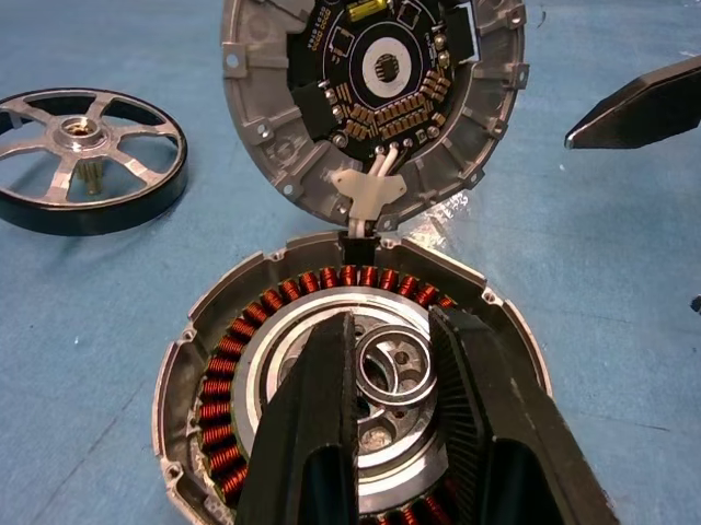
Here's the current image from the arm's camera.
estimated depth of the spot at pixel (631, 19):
30.0 cm
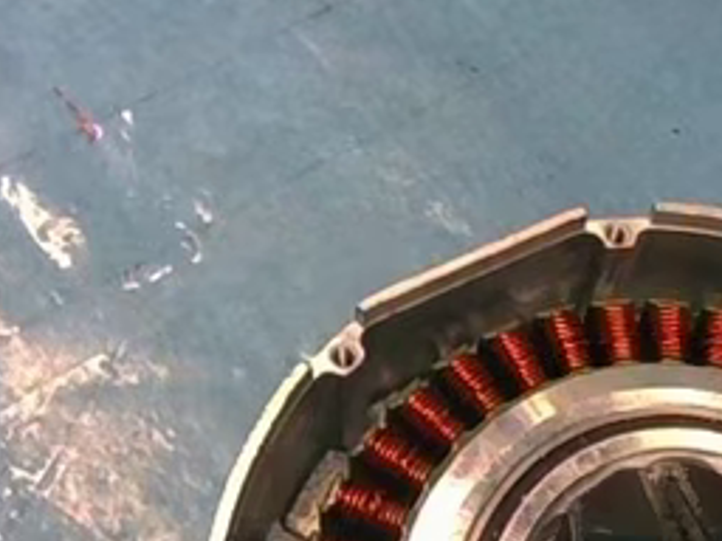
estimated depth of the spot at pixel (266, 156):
17.5 cm
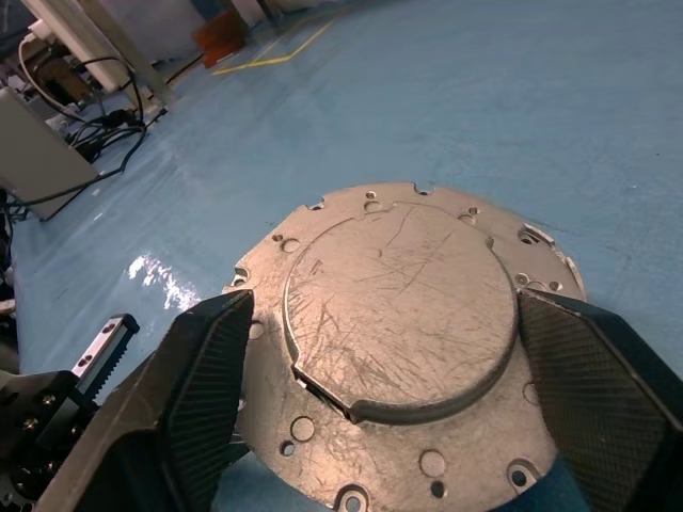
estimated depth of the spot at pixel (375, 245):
11.2 cm
